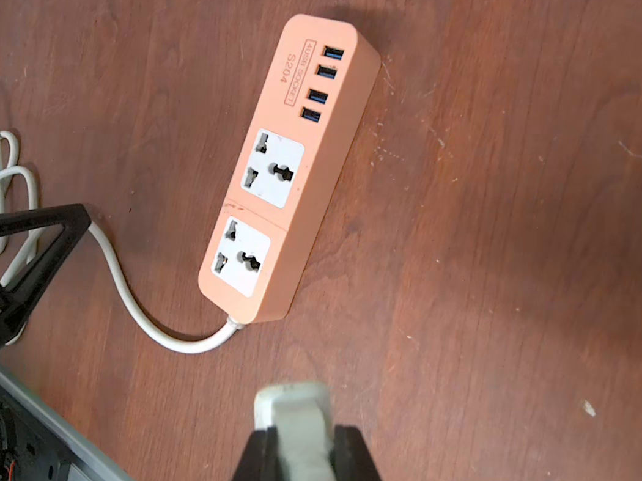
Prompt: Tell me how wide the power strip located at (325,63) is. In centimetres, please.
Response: I'd put it at 5.5 centimetres.

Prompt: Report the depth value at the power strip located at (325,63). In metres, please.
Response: Somewhere near 0.212 metres.

